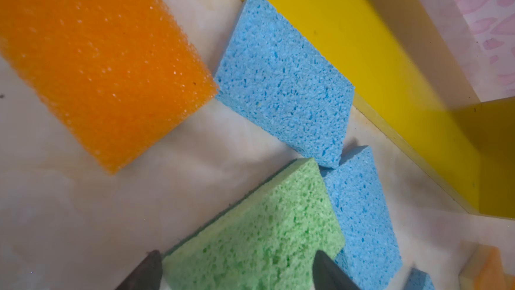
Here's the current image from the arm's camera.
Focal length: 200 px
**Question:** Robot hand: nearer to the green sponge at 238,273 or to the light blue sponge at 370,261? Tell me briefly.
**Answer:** It's the green sponge that's closer.

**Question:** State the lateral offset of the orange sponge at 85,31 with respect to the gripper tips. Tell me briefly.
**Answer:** From here, 2.5 inches left.

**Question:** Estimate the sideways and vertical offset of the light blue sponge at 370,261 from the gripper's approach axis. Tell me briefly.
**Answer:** You'd move 4.8 inches right and 2.9 inches down.

